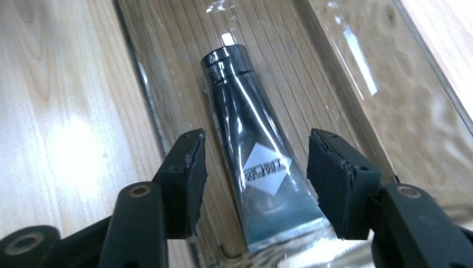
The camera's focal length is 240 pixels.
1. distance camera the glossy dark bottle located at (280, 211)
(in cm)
Estimated at 16 cm.
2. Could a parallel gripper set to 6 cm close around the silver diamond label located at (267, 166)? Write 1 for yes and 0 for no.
1
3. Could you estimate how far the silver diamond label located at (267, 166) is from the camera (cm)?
It's about 17 cm away.
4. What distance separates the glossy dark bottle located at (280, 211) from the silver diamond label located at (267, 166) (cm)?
I get 3 cm.
